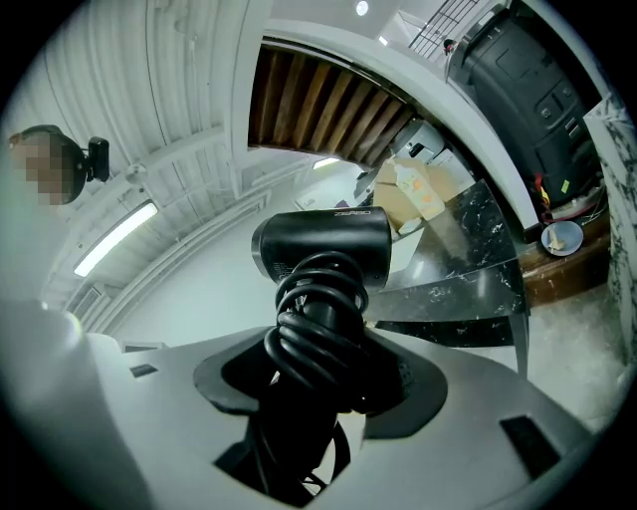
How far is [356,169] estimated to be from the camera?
435.1cm

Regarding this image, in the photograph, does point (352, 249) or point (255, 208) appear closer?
point (352, 249)

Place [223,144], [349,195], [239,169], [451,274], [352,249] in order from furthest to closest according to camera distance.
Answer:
1. [349,195]
2. [239,169]
3. [223,144]
4. [451,274]
5. [352,249]

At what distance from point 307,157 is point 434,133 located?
100.75 inches

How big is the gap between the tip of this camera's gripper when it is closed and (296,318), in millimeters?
22

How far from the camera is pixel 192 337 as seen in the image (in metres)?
1.675

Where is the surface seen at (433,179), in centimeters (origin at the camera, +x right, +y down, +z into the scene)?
(60.0, -38.4, 62.3)

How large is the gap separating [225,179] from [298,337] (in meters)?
2.682

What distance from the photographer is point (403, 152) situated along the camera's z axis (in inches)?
48.73

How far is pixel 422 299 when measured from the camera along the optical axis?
33.5 cm

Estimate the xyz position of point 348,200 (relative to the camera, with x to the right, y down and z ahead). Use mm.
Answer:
(812, -1397, 3804)

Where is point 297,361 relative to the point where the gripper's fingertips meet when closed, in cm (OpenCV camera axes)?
(-0.5, 0.8, -3.2)

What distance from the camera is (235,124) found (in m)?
1.177

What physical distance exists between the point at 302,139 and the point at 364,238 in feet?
7.691

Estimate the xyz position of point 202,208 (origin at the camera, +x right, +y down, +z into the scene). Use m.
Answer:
(-1.877, -0.729, 2.036)

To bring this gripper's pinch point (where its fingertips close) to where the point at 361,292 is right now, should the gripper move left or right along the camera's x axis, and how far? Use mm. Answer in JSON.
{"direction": "right", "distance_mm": 38}

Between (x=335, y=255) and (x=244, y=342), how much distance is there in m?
0.082

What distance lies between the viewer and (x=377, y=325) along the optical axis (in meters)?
1.062

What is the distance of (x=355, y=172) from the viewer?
4.309 metres

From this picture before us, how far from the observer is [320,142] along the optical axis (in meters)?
1.937

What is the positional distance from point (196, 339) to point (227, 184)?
8.056 ft

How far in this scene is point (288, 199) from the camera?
3.257 m

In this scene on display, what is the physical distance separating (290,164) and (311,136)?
2.735 feet

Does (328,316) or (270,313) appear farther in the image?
(270,313)

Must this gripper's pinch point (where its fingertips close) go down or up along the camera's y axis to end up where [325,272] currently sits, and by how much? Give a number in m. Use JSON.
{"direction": "up", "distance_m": 0.040}

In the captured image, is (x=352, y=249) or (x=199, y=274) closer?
(x=352, y=249)

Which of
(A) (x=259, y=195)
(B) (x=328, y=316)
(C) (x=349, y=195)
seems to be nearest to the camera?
(B) (x=328, y=316)
